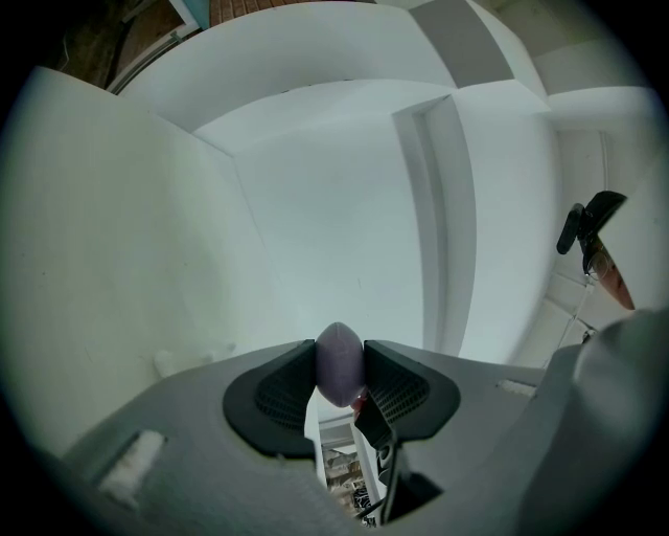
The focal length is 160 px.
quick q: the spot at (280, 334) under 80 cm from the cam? Yep
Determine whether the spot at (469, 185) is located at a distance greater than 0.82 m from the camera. Nope
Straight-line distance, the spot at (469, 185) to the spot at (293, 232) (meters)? 0.613 m
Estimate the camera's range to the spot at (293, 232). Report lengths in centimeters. 50.2 cm
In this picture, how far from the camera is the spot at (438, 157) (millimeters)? 464 mm
